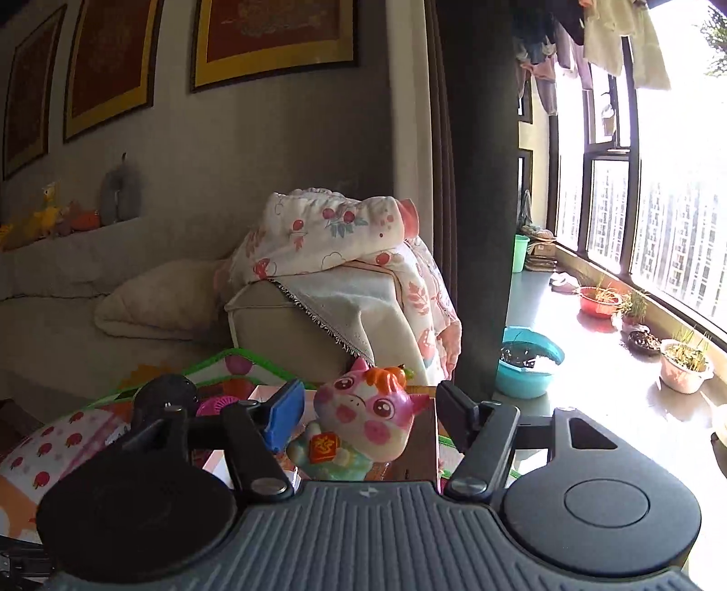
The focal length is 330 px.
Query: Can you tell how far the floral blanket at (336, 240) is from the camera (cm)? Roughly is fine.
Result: About 51 cm
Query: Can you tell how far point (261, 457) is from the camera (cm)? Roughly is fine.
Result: About 6 cm
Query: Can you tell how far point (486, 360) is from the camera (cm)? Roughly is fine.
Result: About 111 cm
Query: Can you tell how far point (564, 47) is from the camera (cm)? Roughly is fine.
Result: About 132 cm
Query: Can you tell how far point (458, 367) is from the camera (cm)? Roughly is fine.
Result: About 111 cm
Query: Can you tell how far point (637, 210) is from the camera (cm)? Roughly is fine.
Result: About 185 cm
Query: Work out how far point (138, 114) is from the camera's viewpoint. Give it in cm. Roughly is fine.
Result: About 110 cm
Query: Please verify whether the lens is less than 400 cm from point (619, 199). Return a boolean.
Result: True
